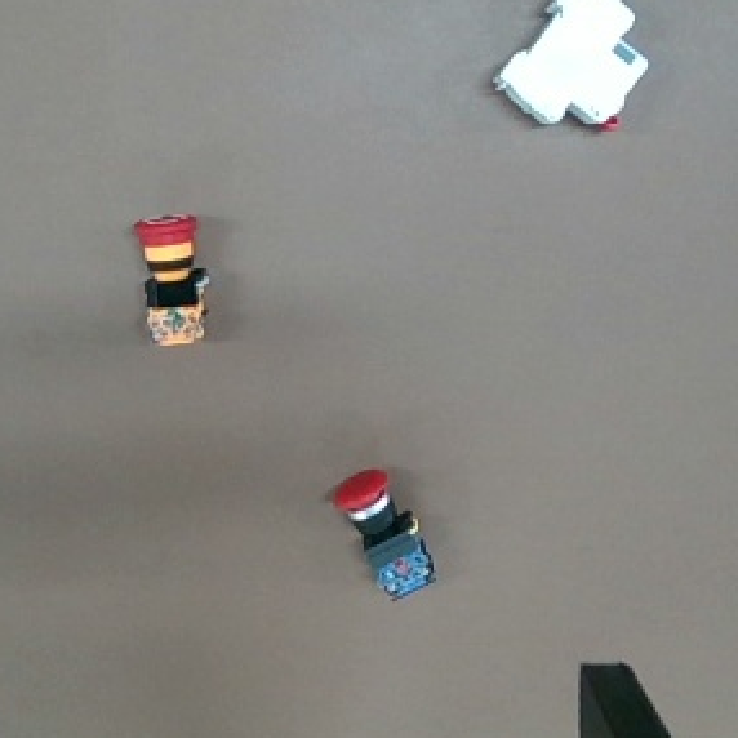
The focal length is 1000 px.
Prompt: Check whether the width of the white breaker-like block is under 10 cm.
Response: Yes.

